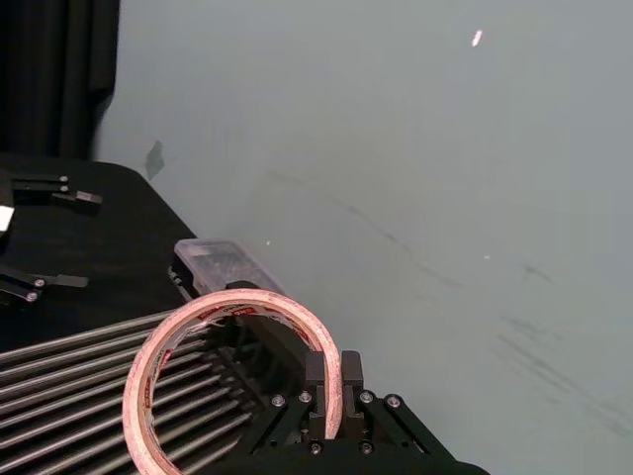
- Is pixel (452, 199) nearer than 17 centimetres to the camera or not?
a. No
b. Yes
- a
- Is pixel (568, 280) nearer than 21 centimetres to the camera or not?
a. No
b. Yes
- a
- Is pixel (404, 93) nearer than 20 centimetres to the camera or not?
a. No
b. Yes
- a
